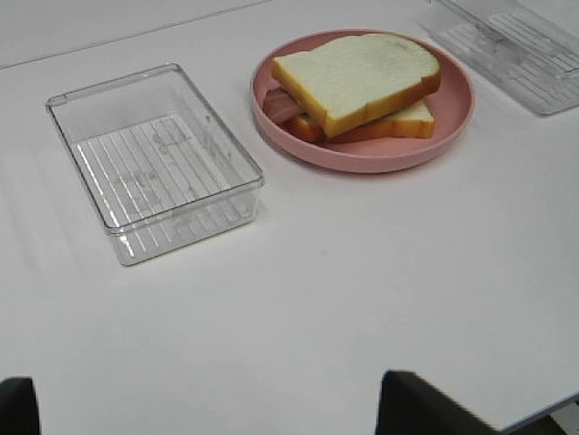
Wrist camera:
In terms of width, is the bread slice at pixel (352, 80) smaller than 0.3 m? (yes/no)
Yes.
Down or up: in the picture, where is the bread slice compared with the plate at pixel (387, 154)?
Up.
